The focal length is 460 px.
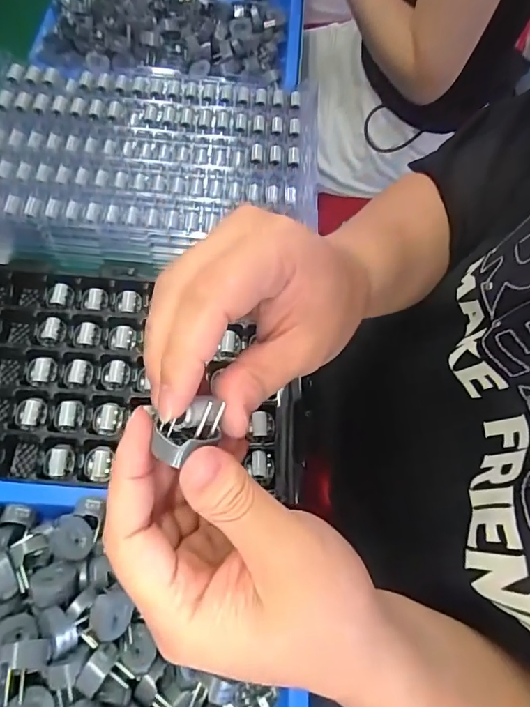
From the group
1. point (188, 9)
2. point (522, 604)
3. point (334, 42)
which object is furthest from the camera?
point (334, 42)

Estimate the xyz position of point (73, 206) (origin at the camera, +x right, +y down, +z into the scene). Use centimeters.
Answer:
(-19.2, -14.8, 44.6)

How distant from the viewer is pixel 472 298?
332 millimetres

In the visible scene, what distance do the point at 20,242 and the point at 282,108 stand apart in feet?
1.04

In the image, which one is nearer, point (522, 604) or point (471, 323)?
point (522, 604)

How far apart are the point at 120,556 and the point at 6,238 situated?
38.0 centimetres

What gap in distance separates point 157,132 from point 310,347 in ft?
1.22

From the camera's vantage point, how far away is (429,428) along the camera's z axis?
14.46 inches

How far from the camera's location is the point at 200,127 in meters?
0.49

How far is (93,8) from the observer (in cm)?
51.2

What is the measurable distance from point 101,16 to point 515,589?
671 mm

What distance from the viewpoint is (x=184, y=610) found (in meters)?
0.18

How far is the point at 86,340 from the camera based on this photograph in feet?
1.39

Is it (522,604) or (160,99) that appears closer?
(522,604)

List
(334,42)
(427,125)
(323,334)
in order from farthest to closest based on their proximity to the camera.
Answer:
(334,42) → (427,125) → (323,334)

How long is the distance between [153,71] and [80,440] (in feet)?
1.35

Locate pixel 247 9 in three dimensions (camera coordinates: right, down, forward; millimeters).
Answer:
(-24, -456, 579)

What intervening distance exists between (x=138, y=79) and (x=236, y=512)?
1.657ft

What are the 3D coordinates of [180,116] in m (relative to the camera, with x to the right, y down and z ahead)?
(-0.094, -0.262, 0.488)

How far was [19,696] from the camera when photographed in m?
0.29

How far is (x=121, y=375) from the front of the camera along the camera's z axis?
0.41m

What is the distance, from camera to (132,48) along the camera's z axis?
523 mm

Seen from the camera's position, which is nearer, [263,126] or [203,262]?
[203,262]
